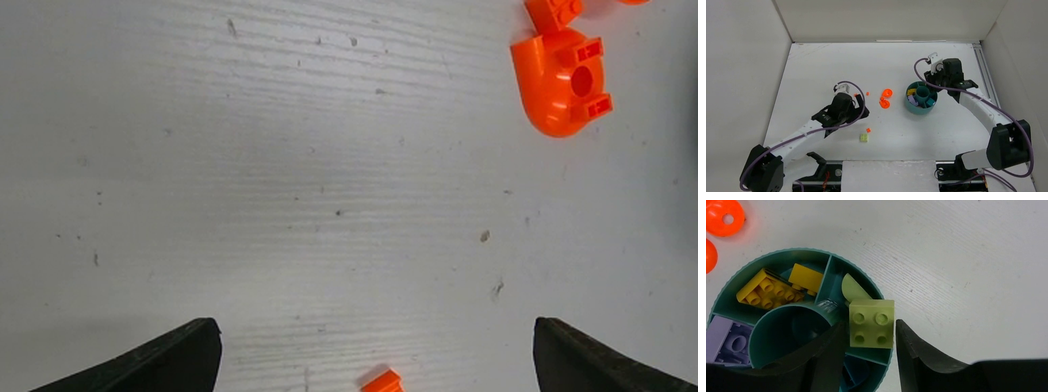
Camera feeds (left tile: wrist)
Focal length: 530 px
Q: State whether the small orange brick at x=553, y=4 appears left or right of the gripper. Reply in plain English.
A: From what I can see, right.
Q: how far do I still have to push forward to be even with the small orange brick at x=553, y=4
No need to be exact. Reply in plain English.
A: Close to 14 cm.
